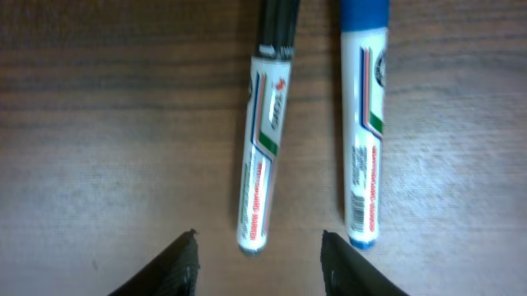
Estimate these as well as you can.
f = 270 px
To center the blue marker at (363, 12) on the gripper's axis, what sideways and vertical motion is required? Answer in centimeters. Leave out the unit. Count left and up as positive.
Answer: (-3, 8)
